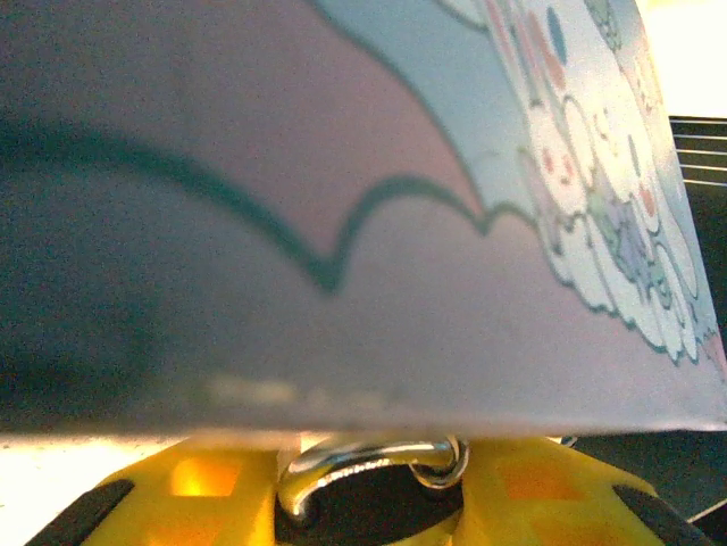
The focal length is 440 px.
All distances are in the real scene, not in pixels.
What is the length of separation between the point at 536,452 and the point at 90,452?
0.132m

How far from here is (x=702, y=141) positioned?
53.9 cm

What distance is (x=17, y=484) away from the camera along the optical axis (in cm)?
12.2

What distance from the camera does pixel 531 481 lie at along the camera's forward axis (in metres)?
0.063

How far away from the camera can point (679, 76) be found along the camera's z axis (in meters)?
0.396

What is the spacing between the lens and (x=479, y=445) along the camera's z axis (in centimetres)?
7.2

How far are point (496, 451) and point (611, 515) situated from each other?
0.018 m

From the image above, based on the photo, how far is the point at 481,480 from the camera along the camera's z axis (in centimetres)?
6.4

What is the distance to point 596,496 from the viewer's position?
0.193 feet

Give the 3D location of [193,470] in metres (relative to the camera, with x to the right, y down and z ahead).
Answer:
(-0.025, 0.029, 0.065)

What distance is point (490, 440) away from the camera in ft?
0.245

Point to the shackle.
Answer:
[364,456]

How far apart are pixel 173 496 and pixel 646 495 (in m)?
0.064

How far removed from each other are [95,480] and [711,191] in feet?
2.180

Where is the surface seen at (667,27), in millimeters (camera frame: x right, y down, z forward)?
(265, -213, 381)
